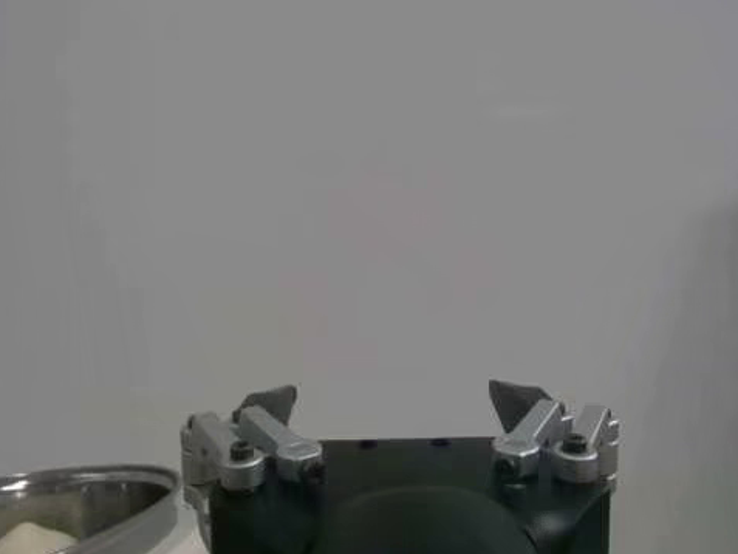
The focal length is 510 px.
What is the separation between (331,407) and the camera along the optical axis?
587mm

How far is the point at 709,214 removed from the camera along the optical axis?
613 mm

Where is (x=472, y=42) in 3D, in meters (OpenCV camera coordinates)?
(0.128, -0.288, 0.625)

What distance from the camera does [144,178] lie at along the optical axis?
0.62 metres

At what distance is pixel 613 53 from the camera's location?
0.63m

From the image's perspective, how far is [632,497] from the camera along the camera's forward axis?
57.7 centimetres

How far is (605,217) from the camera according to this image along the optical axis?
60.9 cm

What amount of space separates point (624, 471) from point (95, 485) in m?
0.55

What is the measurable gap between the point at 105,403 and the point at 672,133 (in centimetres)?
75.8

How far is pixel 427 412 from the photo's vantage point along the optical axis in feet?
1.92

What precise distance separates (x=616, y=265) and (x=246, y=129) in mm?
473

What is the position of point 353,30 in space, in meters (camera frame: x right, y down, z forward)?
(-0.018, -0.300, 0.623)

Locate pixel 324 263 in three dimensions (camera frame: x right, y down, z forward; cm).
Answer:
(-5.2, -1.5, 60.1)

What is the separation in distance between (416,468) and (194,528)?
214 millimetres

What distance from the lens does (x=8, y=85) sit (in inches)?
24.66

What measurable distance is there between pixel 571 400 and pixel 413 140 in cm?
36.0

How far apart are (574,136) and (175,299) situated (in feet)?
1.70

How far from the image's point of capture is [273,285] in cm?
60.1
